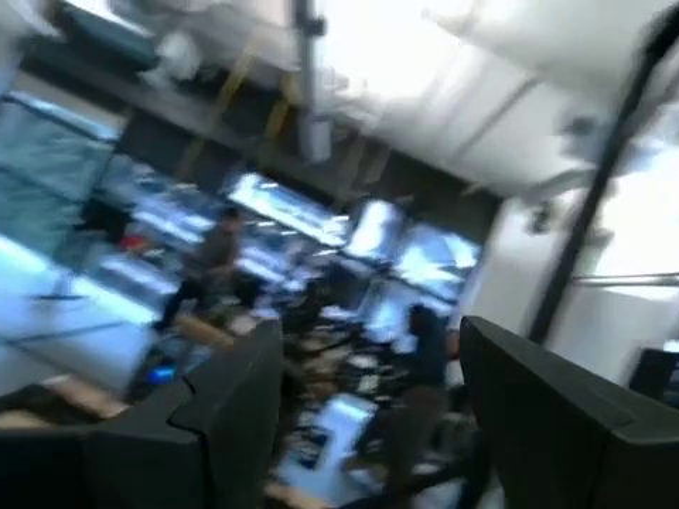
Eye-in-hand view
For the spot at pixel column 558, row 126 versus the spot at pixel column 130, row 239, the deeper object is the spot at pixel column 130, row 239.
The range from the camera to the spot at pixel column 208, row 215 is 4.23 m.
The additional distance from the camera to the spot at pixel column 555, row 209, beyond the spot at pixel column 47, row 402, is 3.75 m.
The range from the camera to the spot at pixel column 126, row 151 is 4.22 m.
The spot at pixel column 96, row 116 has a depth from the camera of 4.17 m.
